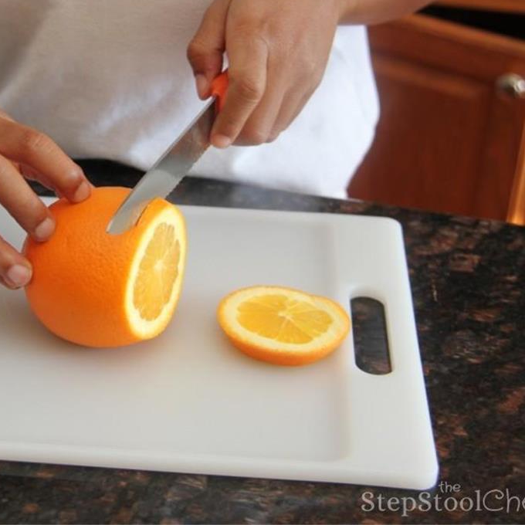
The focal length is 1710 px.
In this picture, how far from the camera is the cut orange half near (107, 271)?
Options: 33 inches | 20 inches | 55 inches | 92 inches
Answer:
33 inches
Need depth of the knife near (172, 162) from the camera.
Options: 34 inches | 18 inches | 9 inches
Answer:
34 inches
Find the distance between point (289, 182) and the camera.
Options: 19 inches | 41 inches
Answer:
41 inches
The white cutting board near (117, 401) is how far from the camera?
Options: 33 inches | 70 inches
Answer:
33 inches
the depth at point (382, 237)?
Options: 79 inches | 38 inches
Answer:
38 inches
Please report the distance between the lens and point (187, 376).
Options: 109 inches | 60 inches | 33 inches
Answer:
33 inches
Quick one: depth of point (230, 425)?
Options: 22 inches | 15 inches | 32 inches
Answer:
32 inches
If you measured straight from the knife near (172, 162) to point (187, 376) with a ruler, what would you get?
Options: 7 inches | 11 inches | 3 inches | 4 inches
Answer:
4 inches
